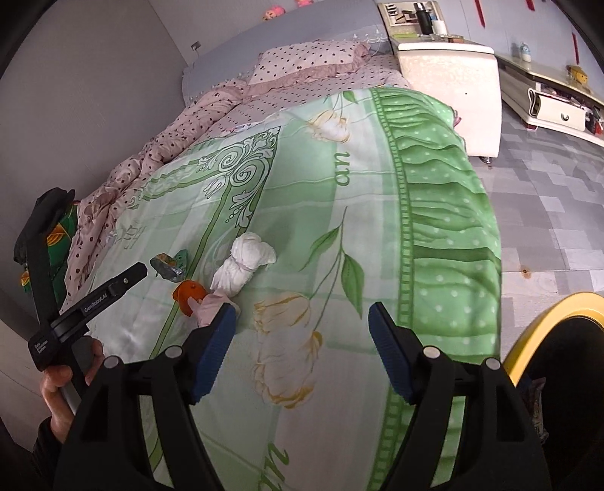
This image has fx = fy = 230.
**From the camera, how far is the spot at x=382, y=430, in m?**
I'd estimate 0.121 m.

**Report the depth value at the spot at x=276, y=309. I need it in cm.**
Maybe 22.3 cm.

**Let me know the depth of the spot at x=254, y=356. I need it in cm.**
That's 20.0 cm.

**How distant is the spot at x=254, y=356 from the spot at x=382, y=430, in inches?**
The distance is about 5.3 in.

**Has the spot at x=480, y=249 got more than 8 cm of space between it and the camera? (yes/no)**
yes

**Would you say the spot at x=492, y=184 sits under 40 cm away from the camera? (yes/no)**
no

